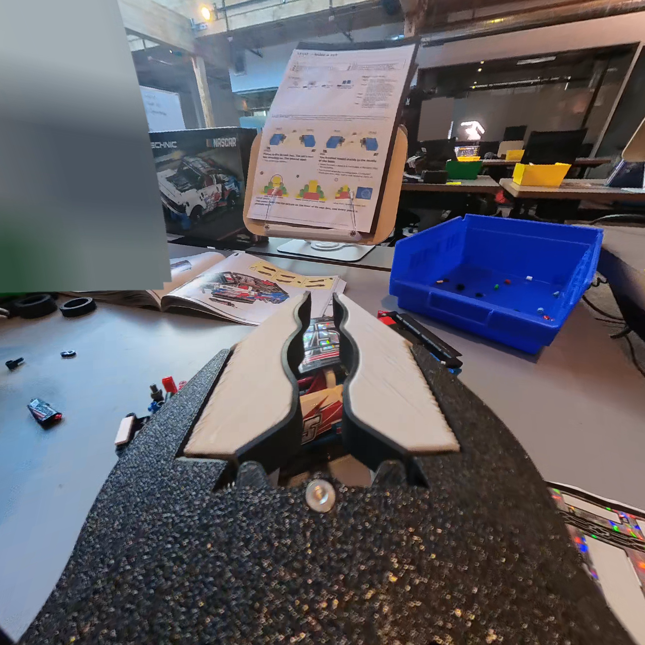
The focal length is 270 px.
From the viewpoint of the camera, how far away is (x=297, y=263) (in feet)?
2.02

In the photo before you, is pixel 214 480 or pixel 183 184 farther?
pixel 183 184

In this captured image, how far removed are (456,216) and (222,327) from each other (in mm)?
1884

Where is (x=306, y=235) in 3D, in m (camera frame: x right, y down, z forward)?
(-0.033, -0.183, 0.567)

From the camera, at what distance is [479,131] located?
3.27 m

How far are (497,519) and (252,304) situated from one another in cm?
41.6

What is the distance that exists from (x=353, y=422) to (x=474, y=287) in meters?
0.50

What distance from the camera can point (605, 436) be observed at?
0.23 meters

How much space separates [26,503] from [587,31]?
7.73 meters

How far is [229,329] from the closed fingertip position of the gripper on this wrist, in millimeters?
269

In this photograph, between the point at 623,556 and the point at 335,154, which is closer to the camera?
the point at 623,556

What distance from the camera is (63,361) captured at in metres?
0.33

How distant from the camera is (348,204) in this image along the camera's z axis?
21.86 inches

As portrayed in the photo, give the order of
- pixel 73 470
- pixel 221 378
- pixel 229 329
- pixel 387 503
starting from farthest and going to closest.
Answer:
1. pixel 229 329
2. pixel 73 470
3. pixel 221 378
4. pixel 387 503

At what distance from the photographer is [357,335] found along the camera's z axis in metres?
0.10

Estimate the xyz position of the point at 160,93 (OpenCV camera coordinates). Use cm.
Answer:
(-174.7, -247.3, 292.3)

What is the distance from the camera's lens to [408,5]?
14.481ft

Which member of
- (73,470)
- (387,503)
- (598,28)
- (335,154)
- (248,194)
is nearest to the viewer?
(387,503)

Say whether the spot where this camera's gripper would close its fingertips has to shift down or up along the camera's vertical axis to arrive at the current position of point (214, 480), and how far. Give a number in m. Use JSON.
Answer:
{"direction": "down", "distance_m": 0.048}

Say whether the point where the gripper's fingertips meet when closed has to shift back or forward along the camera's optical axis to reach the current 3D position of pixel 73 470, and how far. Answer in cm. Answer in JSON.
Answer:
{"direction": "forward", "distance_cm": 6.1}

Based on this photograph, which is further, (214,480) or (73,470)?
(73,470)

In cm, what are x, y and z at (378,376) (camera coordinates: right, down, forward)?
(1.8, 1.7, 8.4)

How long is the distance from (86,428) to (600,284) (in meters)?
0.77

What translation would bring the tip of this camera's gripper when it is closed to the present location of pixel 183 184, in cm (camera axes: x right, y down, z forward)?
(-38.0, -36.2, 58.6)

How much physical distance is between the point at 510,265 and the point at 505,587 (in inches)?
24.06

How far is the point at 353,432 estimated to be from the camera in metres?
0.07

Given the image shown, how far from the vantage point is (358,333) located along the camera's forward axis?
104 mm
